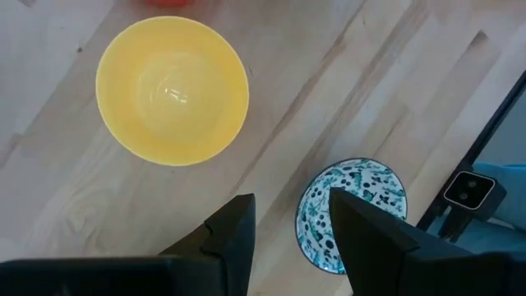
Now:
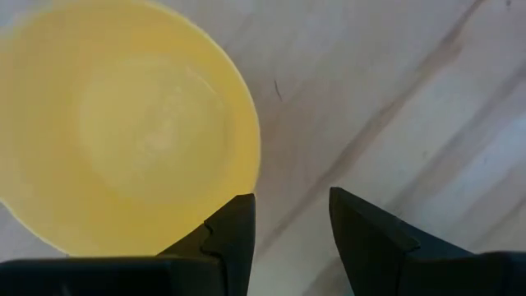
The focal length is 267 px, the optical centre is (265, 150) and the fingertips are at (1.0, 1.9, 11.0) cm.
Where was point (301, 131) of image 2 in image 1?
[264, 95]
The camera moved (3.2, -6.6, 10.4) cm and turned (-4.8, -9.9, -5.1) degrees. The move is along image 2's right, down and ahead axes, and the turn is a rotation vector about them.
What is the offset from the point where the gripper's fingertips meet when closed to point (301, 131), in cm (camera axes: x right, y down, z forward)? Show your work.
In image 1: (264, 95)
Lens distortion: small
With the camera's turn undone = (264, 95) rotated by (4.8, 9.9, 5.1) degrees = (317, 72)
Shift in y = 72 − 131 = -59 px
Pixels from centre = 72 − 150 = -78 px
Depth = (focal length × move down − pixels from centre × move ahead) / shift = (267 × (-6.6) − (-78) × 10.4) / (-59) = (-1762.2 − (-811.2)) / (-59) = -951 / (-59) = 16.1 cm
Right of the camera = (x − centre x) × depth / focal length = (301 − 265) × 16.1 / 267 = 2.2 cm
Down from the camera = (y − centre y) × depth / focal length = (131 − 150) × 16.1 / 267 = -1.1 cm
From the fingertips = (right, down, depth) − fingertips = (2.2, -1.1, 16.1) − (1.0, 1.9, 11.0) = (1.2, -3.0, 5.1) cm
Would the fingertips close on that exact spot? no
